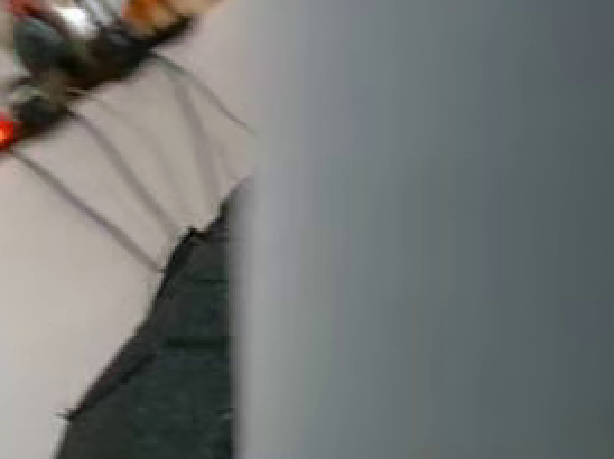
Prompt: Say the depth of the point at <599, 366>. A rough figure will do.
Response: 2 inches

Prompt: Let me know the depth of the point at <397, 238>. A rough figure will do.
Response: 2 inches

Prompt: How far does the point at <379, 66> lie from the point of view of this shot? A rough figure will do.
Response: 2 inches

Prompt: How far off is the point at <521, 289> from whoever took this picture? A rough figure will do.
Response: 2 inches

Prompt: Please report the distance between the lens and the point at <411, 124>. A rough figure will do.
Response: 2 inches

